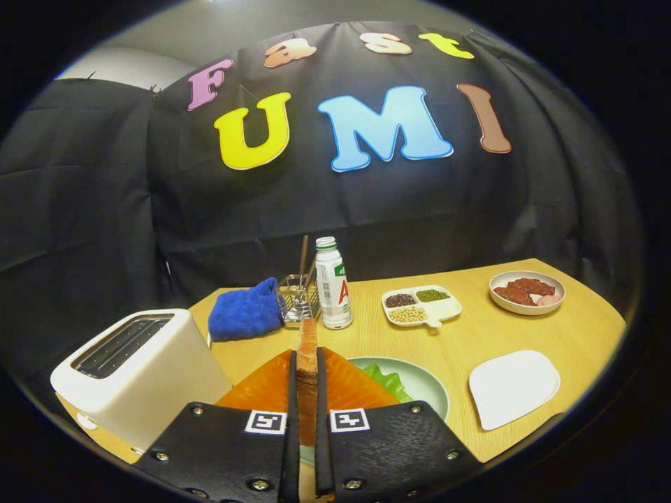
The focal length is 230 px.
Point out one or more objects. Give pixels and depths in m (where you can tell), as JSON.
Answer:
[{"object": "white bottle", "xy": [333, 283], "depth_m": 0.425}, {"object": "orange mat", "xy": [268, 388], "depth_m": 0.085}, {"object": "pale green plate", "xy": [425, 388], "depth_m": 0.224}, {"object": "white toaster", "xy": [138, 374], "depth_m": 0.098}, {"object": "white tray", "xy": [512, 388]}, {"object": "blue cloth", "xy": [244, 311], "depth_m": 0.436}]

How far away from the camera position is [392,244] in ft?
2.138

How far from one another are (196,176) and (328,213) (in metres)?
0.550

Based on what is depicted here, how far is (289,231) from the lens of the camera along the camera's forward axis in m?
0.703

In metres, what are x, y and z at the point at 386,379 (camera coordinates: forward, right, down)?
(0.248, 0.071, 0.188)

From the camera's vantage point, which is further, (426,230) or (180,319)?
(426,230)

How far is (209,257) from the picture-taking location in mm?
786

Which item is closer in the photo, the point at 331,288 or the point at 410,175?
the point at 331,288

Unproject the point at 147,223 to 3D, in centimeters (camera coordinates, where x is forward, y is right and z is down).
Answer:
(77.3, -84.0, -15.8)

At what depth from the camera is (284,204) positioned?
68.7 centimetres

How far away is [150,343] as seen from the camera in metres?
0.136

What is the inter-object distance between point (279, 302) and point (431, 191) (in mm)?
521

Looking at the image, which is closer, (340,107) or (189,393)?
(189,393)

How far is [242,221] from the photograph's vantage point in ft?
2.387

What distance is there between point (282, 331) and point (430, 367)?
1.008 ft

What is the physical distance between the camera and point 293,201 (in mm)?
680

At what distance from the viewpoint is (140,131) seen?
0.646 m

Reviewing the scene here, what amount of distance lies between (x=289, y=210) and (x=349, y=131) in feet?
1.108
